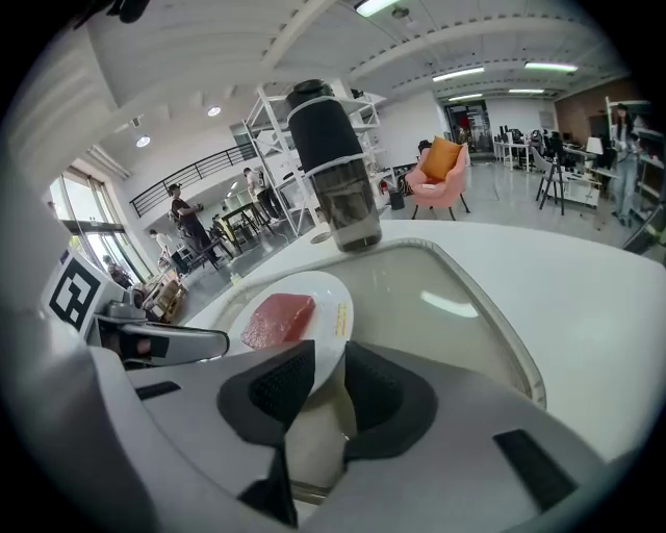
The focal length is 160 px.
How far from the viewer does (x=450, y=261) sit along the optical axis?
6.24 inches

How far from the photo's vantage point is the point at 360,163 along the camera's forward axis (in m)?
0.187

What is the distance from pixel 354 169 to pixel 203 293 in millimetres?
2604

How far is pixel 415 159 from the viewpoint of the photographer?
13.902 feet

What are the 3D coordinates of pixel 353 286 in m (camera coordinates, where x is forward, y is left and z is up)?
(0.193, -0.026, -0.028)

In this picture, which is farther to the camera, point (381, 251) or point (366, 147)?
point (366, 147)

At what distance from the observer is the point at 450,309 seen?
0.384ft

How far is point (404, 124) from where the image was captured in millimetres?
3692

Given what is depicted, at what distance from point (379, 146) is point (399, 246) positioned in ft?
10.106

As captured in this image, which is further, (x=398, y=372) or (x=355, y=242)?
(x=355, y=242)

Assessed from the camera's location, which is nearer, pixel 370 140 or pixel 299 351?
pixel 299 351

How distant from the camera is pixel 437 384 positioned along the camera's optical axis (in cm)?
4.9

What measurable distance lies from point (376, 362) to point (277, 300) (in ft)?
0.370

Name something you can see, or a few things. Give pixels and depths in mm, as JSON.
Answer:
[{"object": "plate", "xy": [333, 303], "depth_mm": 142}]

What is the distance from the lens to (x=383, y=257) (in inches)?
8.63

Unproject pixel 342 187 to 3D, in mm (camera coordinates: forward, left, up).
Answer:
(197, -14, 102)

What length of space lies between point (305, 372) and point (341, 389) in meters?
0.034

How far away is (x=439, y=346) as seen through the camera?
9.8cm
